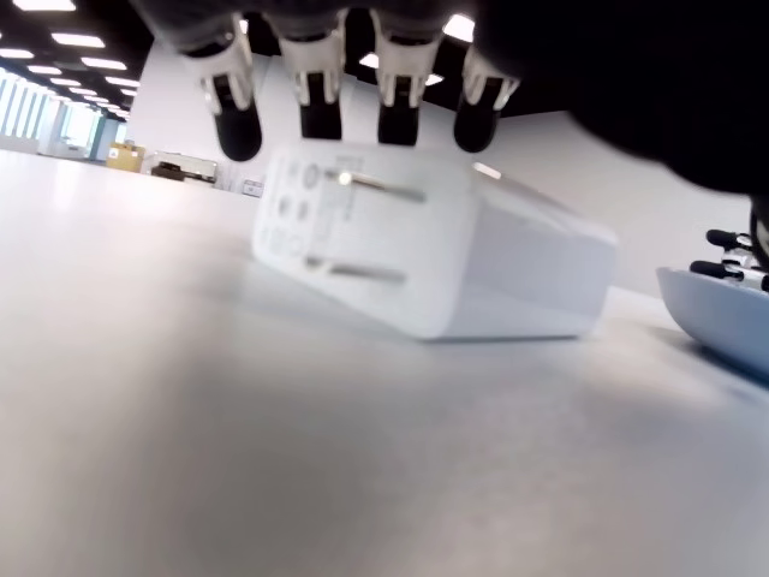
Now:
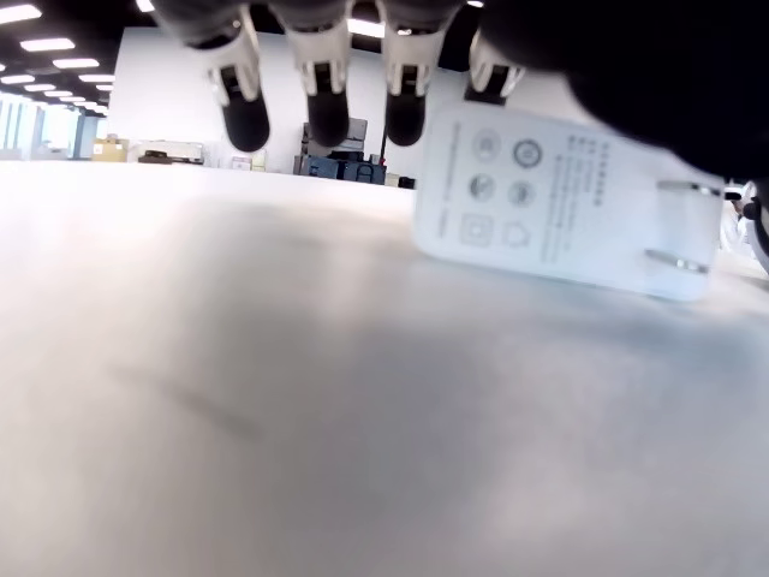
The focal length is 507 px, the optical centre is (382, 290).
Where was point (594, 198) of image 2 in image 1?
[352, 216]
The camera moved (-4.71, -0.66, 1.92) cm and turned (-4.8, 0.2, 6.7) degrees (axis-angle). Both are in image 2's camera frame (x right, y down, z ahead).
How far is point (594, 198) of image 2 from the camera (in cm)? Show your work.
Same point in image 1: (352, 216)
Lens distortion: too large to triangulate
Estimated depth ≈ 8.3 cm
